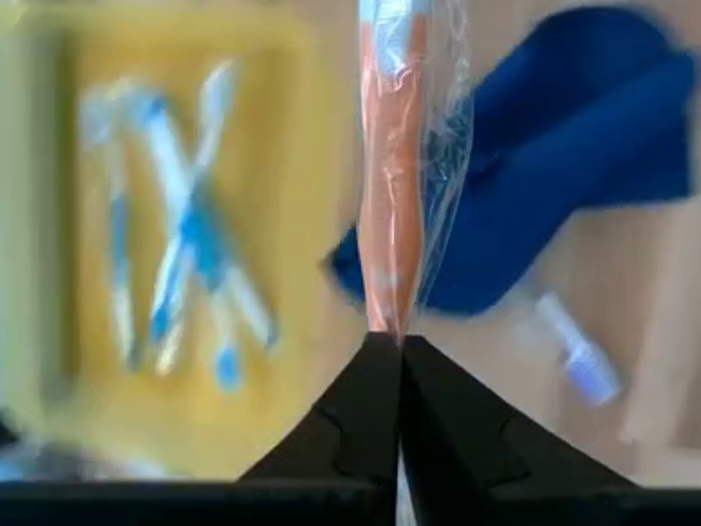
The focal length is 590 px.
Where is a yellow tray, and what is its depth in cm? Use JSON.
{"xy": [64, 42], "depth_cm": 35.0}
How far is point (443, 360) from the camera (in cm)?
9.4
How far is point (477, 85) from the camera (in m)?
0.29
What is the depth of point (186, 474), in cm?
33.3
